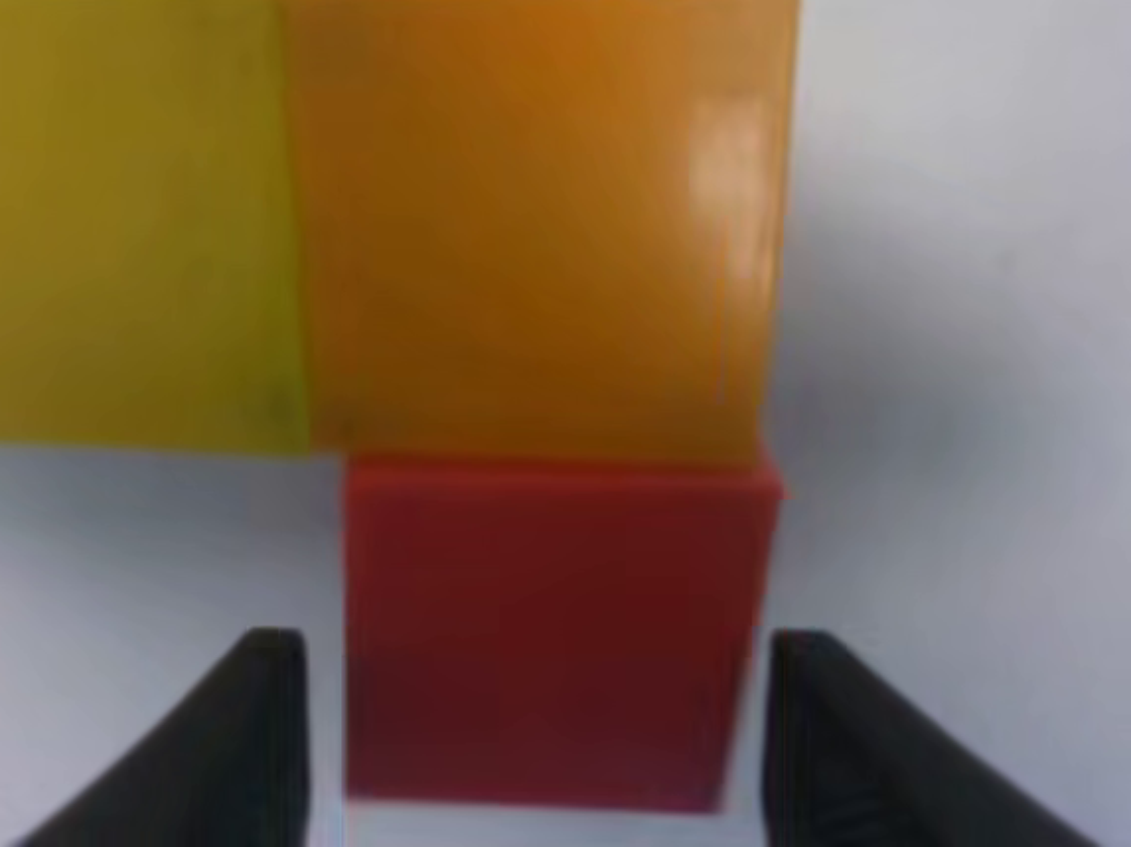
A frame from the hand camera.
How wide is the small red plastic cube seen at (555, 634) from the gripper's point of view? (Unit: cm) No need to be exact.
About 4 cm across.

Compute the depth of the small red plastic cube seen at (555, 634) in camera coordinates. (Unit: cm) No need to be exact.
Approximately 12 cm.

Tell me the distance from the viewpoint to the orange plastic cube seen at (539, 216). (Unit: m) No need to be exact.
Somewhere near 0.11 m.

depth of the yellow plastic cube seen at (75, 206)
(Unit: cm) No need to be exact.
Somewhere near 11 cm.

